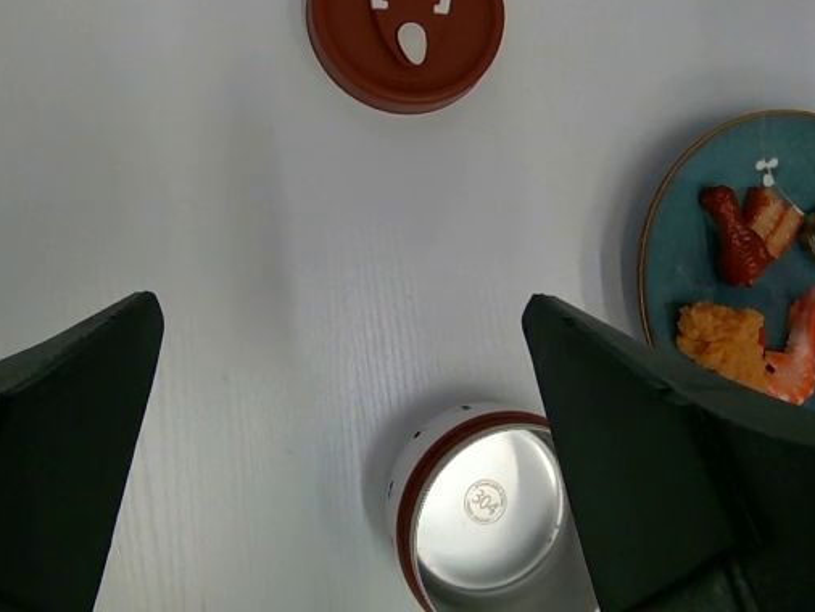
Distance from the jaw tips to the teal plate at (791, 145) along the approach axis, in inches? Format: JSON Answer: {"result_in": 8.3}
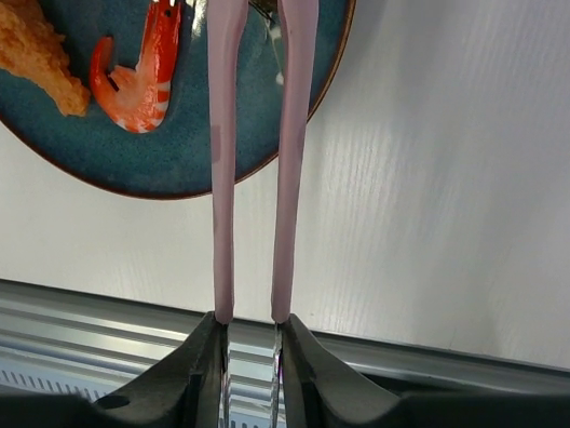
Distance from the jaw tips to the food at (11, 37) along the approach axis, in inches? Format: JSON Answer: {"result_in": 5.0}
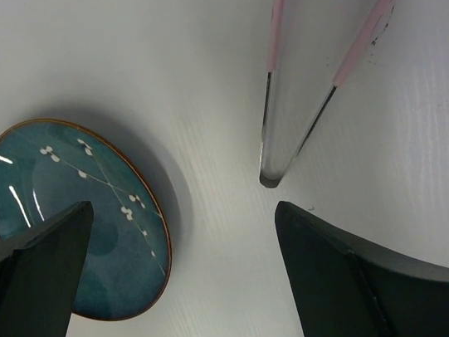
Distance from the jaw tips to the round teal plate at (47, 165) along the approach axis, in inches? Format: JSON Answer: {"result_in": 4.8}
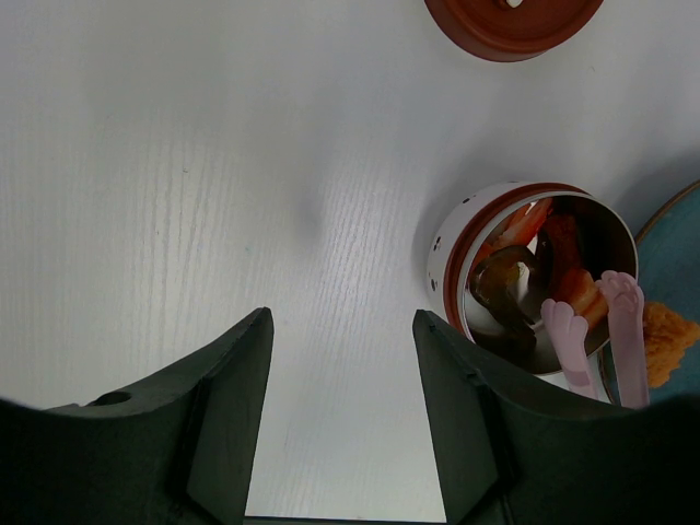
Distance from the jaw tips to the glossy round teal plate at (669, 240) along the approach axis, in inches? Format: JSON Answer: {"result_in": 4.9}
